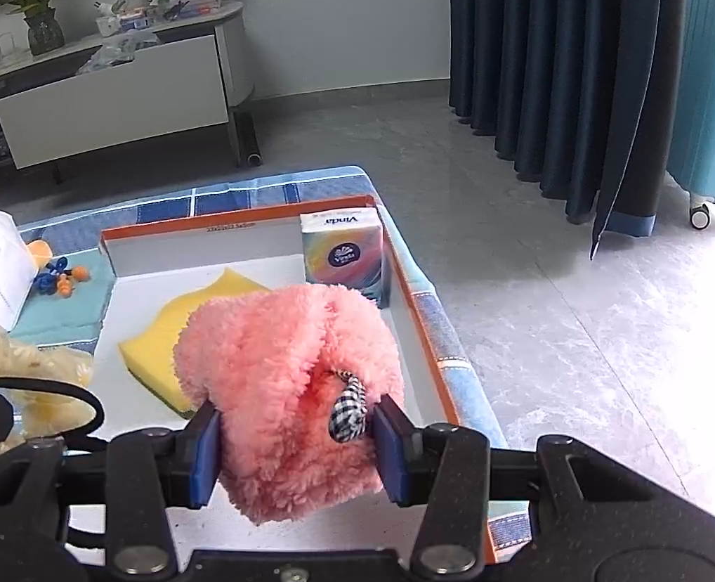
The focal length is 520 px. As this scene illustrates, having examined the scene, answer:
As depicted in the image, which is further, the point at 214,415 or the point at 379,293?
the point at 379,293

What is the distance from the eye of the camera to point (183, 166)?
1.484 metres

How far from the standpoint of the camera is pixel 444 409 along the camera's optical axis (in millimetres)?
264

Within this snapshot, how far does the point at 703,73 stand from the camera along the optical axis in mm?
943

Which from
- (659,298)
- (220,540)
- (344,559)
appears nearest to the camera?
(344,559)

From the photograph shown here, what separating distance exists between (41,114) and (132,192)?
363mm

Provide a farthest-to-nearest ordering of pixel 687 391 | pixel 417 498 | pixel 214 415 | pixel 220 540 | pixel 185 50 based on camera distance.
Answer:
pixel 185 50
pixel 687 391
pixel 220 540
pixel 214 415
pixel 417 498

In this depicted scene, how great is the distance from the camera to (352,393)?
0.125m

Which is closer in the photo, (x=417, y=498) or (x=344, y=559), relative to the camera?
(x=344, y=559)

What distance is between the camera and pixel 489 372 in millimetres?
849

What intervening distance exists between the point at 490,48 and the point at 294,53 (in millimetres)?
660

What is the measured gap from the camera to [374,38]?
1.642 metres

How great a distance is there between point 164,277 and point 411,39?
1553 mm

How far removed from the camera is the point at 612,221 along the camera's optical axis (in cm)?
105.4

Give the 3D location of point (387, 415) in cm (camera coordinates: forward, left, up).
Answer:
(11.8, -0.7, -2.8)

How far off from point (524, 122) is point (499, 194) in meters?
0.198

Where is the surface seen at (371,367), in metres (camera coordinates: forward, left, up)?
(0.132, -0.004, -0.019)

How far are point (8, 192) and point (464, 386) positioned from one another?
5.671ft

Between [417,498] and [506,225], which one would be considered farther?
[506,225]

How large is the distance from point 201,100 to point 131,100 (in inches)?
6.99

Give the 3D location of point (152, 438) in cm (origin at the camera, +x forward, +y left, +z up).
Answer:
(9.2, 3.8, -2.8)

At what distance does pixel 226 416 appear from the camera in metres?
0.120

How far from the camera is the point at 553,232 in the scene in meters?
1.148
